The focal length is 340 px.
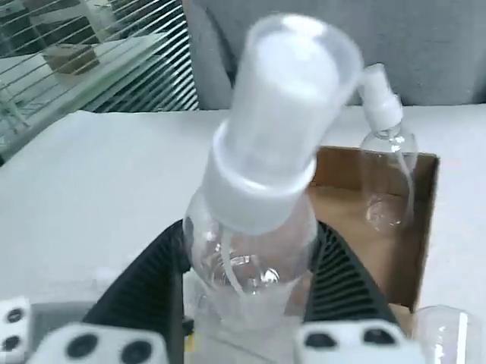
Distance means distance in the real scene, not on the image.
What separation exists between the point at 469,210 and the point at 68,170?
53.5cm

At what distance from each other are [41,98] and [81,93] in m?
0.087

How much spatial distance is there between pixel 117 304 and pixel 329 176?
1.007 feet

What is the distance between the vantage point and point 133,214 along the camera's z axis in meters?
0.423

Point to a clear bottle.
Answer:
(254, 251)

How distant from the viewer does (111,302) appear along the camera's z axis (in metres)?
0.087

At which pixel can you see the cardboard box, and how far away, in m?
(395,228), 0.313 m

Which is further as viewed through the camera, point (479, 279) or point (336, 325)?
point (479, 279)

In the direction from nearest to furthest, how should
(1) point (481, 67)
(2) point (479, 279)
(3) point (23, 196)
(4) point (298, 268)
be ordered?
(4) point (298, 268)
(2) point (479, 279)
(1) point (481, 67)
(3) point (23, 196)

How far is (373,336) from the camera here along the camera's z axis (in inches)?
3.04

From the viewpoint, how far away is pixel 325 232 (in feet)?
0.392

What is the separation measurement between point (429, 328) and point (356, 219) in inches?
4.51

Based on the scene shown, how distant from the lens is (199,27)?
1.554 feet

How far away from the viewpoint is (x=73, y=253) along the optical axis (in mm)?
398

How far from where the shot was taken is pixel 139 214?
16.51 inches

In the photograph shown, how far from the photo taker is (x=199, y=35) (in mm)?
476

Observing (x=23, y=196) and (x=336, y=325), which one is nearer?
(x=336, y=325)

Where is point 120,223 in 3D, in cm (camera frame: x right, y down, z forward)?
(-14.3, 5.6, 41.8)

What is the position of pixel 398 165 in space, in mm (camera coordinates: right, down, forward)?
(122, -9, 265)
